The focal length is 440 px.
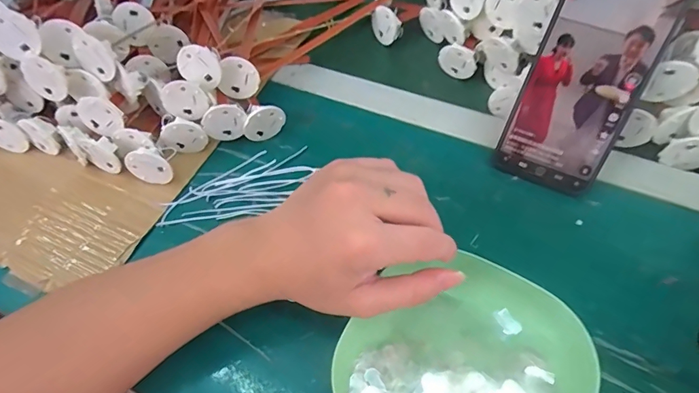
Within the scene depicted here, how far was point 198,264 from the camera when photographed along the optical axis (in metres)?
0.260

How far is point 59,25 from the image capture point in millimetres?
333

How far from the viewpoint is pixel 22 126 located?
0.363 m

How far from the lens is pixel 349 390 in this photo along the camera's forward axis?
0.891ft

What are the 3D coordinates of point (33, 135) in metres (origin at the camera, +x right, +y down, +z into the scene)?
(-0.272, -0.052, 0.368)

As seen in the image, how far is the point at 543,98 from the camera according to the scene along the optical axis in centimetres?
35.3

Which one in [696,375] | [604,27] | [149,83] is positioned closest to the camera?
[696,375]

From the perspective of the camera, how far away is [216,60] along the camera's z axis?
361mm

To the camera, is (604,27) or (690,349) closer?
(690,349)

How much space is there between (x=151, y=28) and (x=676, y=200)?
0.470 metres

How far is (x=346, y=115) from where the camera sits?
0.410 metres

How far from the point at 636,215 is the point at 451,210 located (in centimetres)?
14.3

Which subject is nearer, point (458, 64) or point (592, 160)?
point (592, 160)

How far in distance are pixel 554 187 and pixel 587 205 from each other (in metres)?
0.028

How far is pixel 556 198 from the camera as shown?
36.3 cm

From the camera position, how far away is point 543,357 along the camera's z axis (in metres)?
0.284

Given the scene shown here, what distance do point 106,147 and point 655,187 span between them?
1.482 feet

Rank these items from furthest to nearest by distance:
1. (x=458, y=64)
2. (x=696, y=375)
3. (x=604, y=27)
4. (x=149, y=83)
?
(x=458, y=64) > (x=149, y=83) > (x=604, y=27) > (x=696, y=375)

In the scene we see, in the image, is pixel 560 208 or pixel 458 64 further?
pixel 458 64

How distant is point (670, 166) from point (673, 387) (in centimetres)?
19.2

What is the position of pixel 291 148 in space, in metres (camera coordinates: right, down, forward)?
(-0.053, -0.043, 0.396)

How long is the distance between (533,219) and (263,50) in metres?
0.308

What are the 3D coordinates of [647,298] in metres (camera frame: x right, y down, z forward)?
(0.210, 0.072, 0.320)
